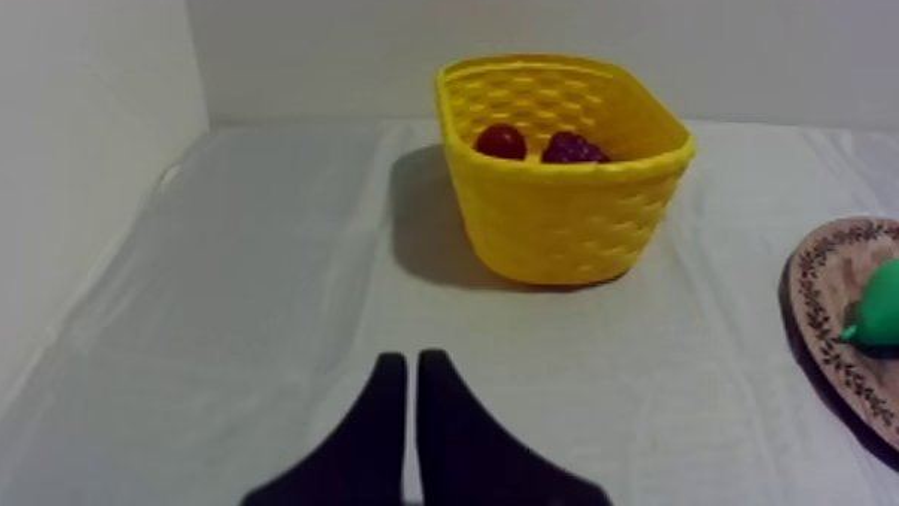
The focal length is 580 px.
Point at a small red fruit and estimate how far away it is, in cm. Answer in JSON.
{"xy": [501, 141], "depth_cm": 53.7}
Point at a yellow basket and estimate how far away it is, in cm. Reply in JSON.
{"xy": [559, 211], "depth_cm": 37.1}
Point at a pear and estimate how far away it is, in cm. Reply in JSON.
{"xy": [877, 305], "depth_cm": 30.5}
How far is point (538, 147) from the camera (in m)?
0.566
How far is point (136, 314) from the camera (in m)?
0.446
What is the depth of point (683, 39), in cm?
60.8
